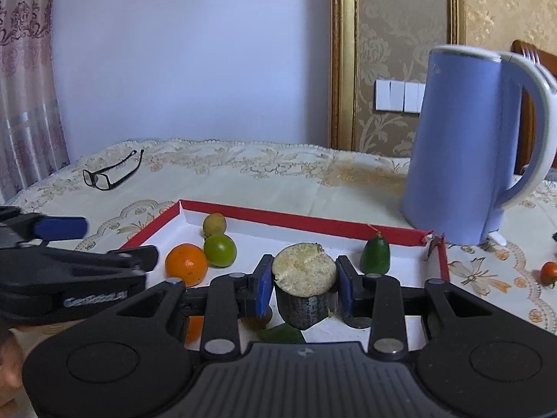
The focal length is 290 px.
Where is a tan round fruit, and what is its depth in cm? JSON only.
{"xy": [214, 224], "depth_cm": 32.0}
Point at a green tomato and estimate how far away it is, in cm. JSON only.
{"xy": [219, 248], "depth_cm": 27.2}
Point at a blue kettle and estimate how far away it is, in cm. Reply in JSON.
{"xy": [458, 190], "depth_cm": 29.3}
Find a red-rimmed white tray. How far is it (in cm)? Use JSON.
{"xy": [257, 232], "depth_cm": 33.2}
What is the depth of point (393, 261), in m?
0.289
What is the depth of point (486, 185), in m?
0.279
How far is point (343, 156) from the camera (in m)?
0.586
